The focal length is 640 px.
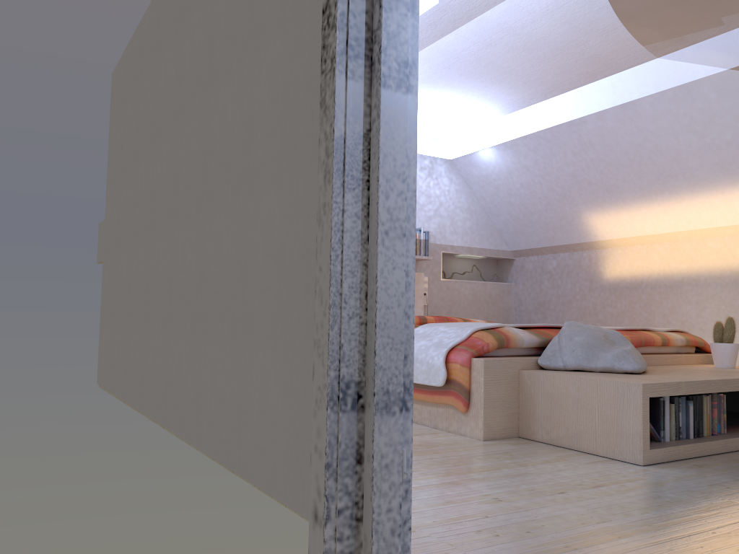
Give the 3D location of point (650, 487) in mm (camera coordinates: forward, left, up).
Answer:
(2073, -911, -682)

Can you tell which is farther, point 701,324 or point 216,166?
point 701,324

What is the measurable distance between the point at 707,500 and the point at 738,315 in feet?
11.7

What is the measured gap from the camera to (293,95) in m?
1.93

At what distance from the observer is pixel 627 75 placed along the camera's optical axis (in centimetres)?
470

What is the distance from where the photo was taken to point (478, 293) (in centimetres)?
678

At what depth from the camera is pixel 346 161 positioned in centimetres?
131

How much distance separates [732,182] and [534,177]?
1.75 m

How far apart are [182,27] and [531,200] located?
13.3ft

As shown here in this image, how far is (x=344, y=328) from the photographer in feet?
4.24

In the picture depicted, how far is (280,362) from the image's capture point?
191 centimetres

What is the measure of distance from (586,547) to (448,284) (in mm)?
5124

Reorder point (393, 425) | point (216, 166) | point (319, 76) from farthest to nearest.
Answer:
1. point (216, 166)
2. point (319, 76)
3. point (393, 425)

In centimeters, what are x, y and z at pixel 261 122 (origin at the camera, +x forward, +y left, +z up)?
(214, 36, 52)

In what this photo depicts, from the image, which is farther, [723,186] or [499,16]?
[723,186]

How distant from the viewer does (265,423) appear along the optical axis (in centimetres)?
198

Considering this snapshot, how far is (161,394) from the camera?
3122mm

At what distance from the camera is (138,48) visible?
408 centimetres

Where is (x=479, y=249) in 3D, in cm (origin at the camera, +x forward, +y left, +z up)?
(682, -117, 30)

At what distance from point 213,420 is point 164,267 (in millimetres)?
1074

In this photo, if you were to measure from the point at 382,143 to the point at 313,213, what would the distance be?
492 millimetres

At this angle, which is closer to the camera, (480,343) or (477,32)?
(480,343)

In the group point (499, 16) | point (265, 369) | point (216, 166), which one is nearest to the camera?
point (265, 369)
